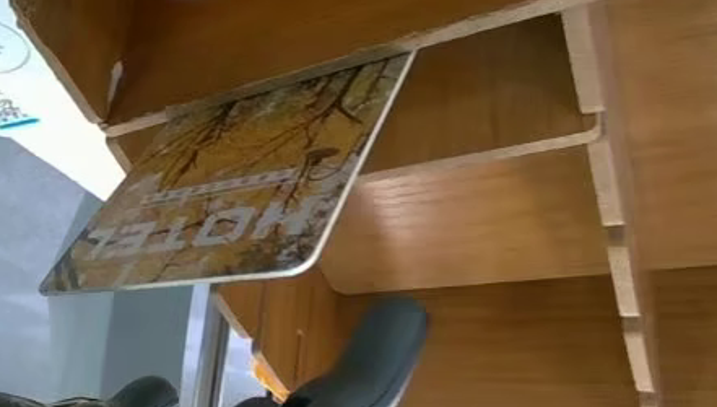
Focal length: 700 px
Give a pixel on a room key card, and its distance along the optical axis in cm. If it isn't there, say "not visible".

(x=231, y=184), 11.3 cm

